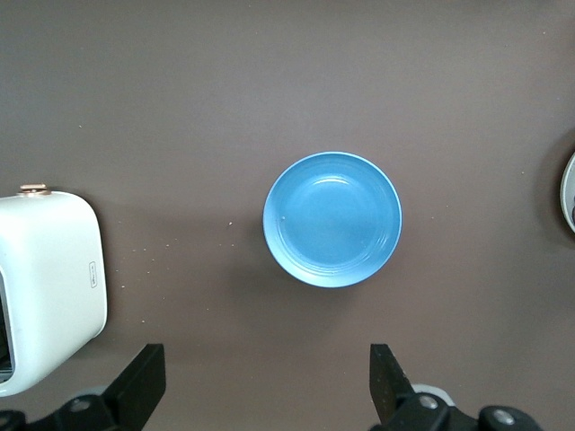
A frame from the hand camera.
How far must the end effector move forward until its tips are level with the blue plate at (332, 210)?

approximately 14.0 inches

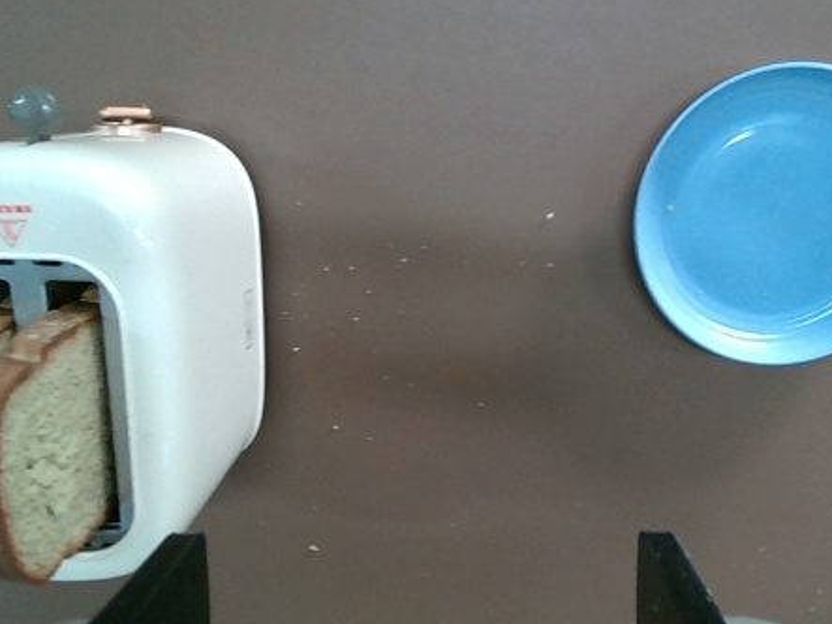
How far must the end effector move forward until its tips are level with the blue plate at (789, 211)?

approximately 12.9 inches

